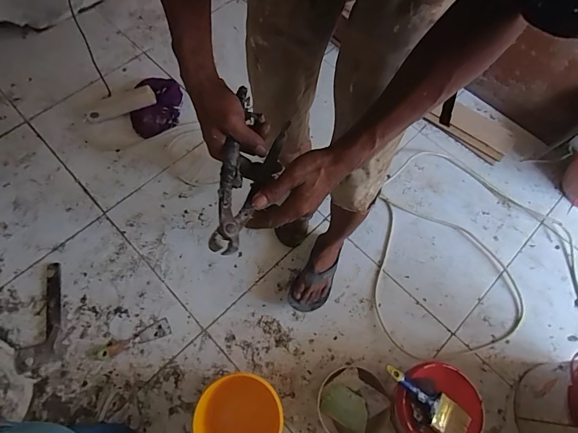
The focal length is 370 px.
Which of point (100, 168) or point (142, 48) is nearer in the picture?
point (100, 168)

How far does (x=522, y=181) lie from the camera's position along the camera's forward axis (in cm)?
121.1

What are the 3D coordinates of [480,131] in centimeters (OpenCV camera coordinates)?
(67.7, -30.0, 129.5)

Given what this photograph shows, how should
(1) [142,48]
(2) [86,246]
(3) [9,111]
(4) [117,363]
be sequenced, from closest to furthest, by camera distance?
(4) [117,363]
(2) [86,246]
(3) [9,111]
(1) [142,48]

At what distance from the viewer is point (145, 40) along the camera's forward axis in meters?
1.435

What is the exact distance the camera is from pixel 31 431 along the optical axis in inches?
23.89

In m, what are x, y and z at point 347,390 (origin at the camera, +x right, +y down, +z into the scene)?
(0.141, 0.423, 0.888)

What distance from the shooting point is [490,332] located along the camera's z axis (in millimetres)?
1031

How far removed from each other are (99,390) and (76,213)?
526 millimetres

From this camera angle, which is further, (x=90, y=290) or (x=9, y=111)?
(x=9, y=111)

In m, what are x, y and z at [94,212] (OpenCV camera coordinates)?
(-0.609, -0.014, 1.145)

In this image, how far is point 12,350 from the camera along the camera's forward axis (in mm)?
978

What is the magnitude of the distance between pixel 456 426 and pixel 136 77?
1477 mm

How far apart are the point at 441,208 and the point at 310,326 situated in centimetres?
56.5

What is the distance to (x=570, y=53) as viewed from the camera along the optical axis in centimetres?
112.1

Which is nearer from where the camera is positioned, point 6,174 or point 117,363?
point 117,363

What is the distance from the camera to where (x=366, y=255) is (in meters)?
1.117

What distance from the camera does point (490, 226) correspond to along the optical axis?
3.818 ft

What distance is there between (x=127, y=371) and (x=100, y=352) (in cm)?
9.0

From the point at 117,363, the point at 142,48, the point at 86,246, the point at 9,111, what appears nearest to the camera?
the point at 117,363

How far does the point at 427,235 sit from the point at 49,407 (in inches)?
44.83

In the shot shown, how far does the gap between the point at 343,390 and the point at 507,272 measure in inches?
24.13

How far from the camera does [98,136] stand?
4.077 feet
